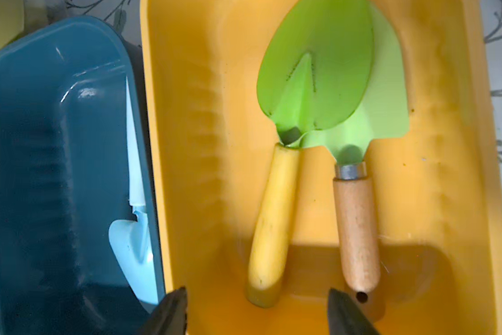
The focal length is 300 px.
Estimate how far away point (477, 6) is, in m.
0.120
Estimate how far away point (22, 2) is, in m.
0.245
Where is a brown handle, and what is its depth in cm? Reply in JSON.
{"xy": [354, 191], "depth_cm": 17.3}
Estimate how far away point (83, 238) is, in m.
0.283
